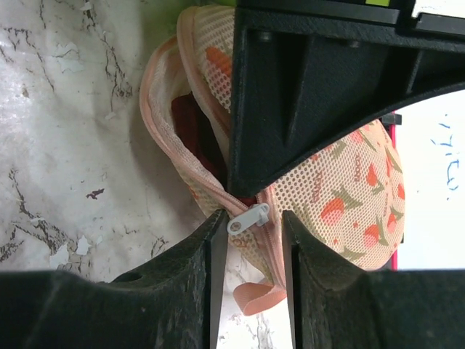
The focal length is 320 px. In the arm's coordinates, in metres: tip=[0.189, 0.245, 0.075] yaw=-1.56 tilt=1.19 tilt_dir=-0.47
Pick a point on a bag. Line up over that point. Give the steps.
Bag: pixel (333, 201)
Where the gripper would land: (253, 215)
Error right in the picture ≈ 0.083 m
Error up in the picture ≈ 0.007 m
Picture right, in the arm's axes = (cos(yaw), sin(yaw)) = (cos(-1.56), sin(-1.56)) = (0.011, -1.000)
Picture up, in the arm's axes = (-sin(yaw), cos(yaw)) = (1.000, 0.011)
Move = error right × picture right + error up × picture up = 0.083 × (0.011, -1.000) + 0.007 × (1.000, 0.011) = (0.008, -0.083) m
Goal = tip + move = (0.189, 0.245) + (0.008, -0.083) = (0.197, 0.162) m
Length of the move = √(0.008² + (-0.083)²) = 0.083 m
Lined up before moving (within 0.02 m)? 0.083 ≥ 0.02, so no
